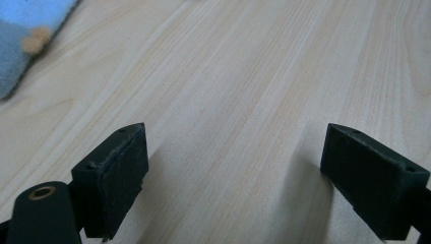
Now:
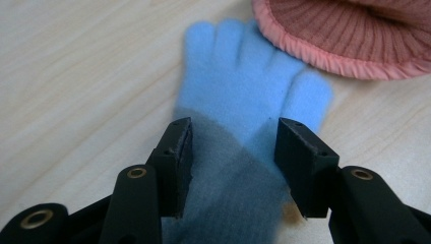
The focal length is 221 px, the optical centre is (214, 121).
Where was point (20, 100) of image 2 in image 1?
out of view
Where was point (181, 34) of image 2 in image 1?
out of view
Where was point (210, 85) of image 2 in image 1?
out of view
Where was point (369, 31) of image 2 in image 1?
out of view
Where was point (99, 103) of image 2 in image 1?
out of view
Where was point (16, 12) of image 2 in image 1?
out of view
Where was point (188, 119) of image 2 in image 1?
on the gripper
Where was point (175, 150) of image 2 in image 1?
on the gripper
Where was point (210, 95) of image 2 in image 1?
out of view
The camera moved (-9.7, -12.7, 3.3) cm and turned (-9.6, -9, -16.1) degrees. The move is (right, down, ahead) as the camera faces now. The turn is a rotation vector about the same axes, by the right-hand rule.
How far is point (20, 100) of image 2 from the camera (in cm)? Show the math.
Same point in image 1: out of view, so can't triangulate
Depth ≈ 12.8 cm
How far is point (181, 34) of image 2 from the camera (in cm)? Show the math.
Same point in image 1: out of view, so can't triangulate
Depth ≈ 13.9 cm
